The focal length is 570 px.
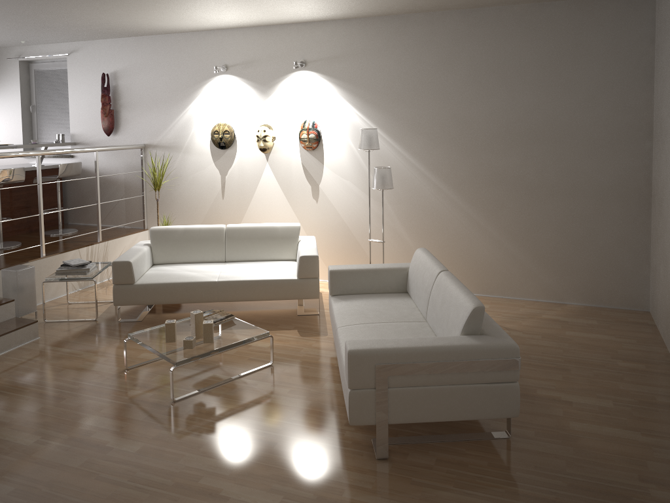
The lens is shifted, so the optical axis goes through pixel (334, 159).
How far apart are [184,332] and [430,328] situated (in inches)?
68.8

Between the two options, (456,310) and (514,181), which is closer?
(456,310)

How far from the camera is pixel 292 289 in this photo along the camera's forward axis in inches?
196

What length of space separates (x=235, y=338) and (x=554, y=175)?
3248 mm

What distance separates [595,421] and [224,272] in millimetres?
3143

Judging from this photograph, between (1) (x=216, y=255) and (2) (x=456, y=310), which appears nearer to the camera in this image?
(2) (x=456, y=310)

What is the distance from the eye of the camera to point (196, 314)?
12.9 feet

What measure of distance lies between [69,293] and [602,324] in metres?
5.12

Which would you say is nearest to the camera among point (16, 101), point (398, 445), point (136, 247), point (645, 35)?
point (398, 445)

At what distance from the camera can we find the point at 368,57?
19.4 feet

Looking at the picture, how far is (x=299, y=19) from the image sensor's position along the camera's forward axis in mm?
5950

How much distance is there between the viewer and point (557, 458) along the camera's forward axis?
2.93 metres

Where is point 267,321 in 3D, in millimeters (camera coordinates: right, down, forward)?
(-588, 1414, 5022)

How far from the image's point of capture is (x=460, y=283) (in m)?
3.49

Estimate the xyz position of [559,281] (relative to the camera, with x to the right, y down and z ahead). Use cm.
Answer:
(211, 115, 538)

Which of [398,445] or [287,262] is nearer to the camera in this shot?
[398,445]

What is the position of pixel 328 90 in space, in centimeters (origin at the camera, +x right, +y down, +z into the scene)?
(-7, -74, 610)

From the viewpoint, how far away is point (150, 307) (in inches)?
214

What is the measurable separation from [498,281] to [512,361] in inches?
108

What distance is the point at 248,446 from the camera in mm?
3079

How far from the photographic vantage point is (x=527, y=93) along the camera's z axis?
538 centimetres

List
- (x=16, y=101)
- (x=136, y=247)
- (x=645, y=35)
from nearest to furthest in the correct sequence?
(x=645, y=35) → (x=136, y=247) → (x=16, y=101)

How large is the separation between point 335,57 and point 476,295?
2805mm
